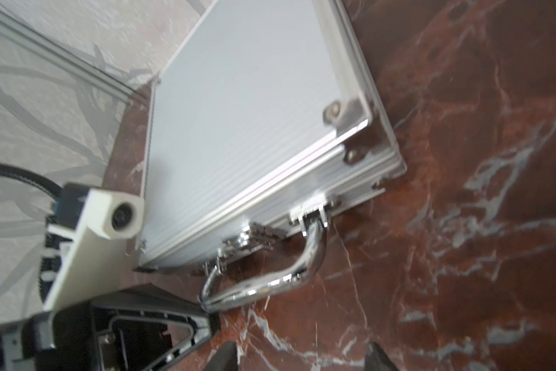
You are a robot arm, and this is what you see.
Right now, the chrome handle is 0.088 metres from the gripper tips.
